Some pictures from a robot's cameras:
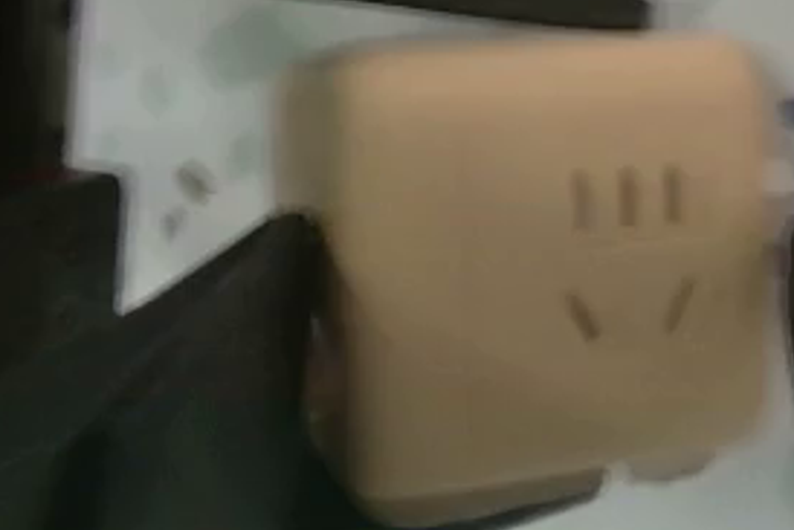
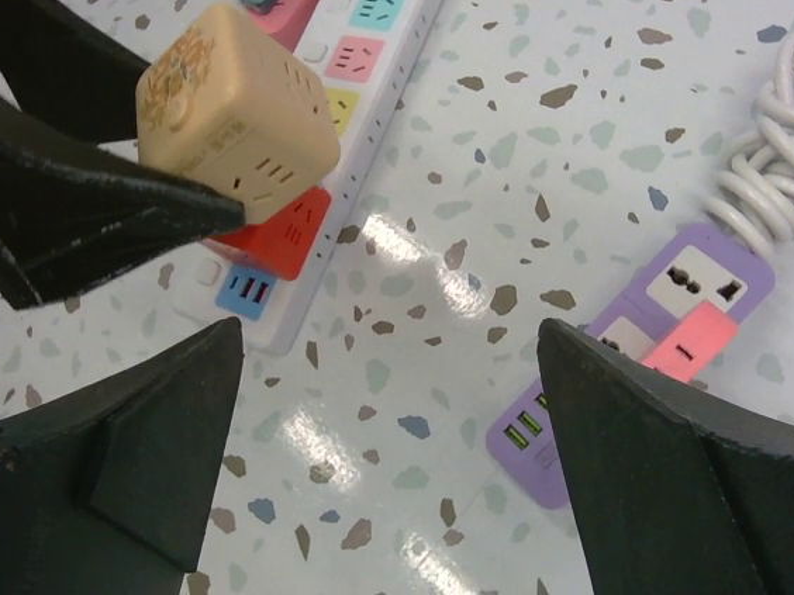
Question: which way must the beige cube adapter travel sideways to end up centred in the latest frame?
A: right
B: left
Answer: A: right

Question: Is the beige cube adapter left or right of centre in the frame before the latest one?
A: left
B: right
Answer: B: right

